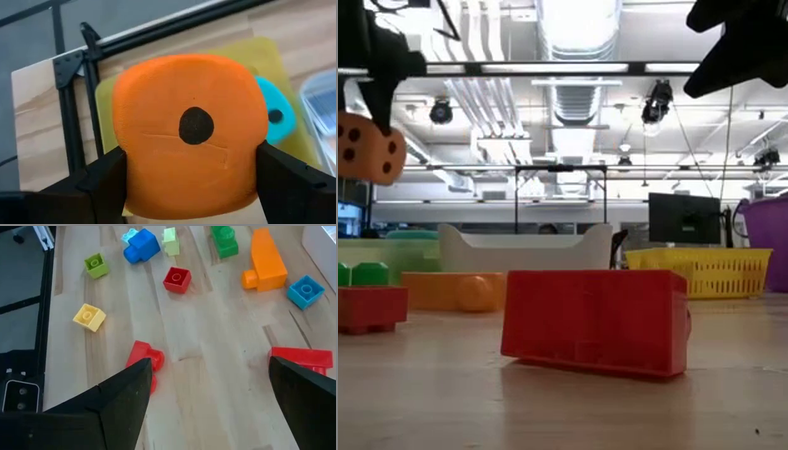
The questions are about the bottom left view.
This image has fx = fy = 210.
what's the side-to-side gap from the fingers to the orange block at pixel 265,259 Right: 8.7 cm.
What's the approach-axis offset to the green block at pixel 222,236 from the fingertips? About 25.4 cm.
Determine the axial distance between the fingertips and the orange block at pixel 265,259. About 21.4 cm.
